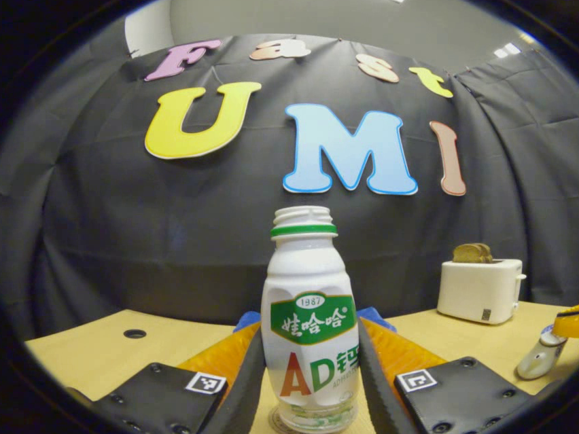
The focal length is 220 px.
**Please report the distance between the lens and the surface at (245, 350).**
9.0 cm or so.

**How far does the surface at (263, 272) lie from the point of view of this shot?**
It's roughly 48.9 cm from the lens.

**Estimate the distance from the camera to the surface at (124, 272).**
It's about 47.9 cm away.

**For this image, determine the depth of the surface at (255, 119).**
Around 56.0 cm.

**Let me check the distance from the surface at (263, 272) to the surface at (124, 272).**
The distance is about 42.7 cm.

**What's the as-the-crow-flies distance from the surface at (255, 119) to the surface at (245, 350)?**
My estimate is 61.9 cm.

